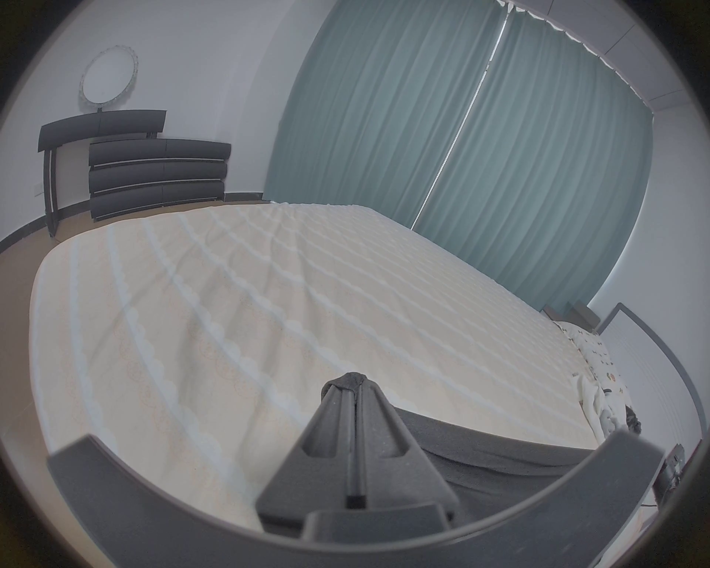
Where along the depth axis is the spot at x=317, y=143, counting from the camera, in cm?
approx. 152 centimeters
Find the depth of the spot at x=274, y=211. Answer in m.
approx. 0.55 meters
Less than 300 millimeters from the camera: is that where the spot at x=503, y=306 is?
no
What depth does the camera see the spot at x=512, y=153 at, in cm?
approx. 95 centimeters
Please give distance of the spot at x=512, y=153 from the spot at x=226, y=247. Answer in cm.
approx. 174 centimeters
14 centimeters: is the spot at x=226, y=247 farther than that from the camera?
yes
